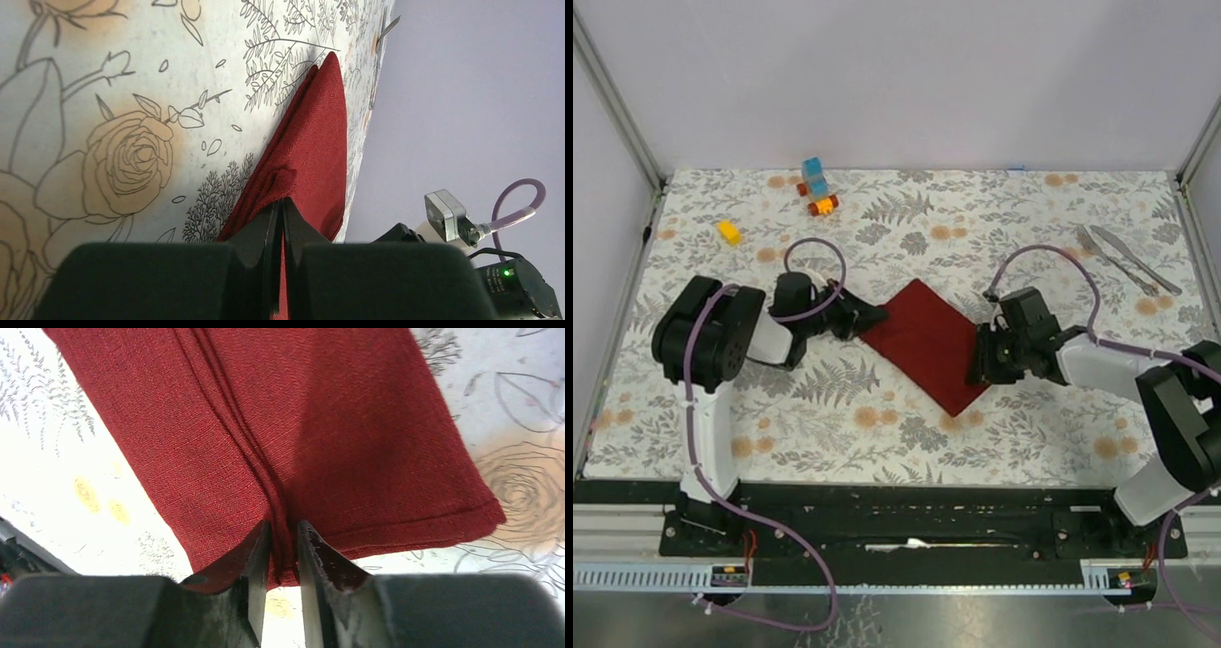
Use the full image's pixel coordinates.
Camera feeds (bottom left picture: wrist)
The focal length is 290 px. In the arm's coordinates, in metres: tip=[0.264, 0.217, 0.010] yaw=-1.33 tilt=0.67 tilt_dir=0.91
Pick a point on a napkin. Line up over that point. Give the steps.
Napkin: pixel (300, 421)
Going straight down, the gripper lands at: (283, 526)
Gap right in the image ≈ 0.009 m
Gap up in the image ≈ 0.053 m
Image right, in the arm's axes = (cos(yaw), sin(yaw)) = (cos(-1.33), sin(-1.33)) = (0.238, -0.971)
Image up, in the arm's axes = (-sin(yaw), cos(yaw)) = (0.971, 0.238)
Move = gap right × image right + gap up × image up = 0.009 × (0.238, -0.971) + 0.053 × (0.971, 0.238) = (0.054, 0.004) m
New position = tip + move = (0.264, 0.217) + (0.054, 0.004) = (0.318, 0.221) m
Length of the move = √(0.054² + 0.004²) = 0.054 m
Lined up to begin with (within 0.02 m)? 0.054 ≥ 0.02, so no
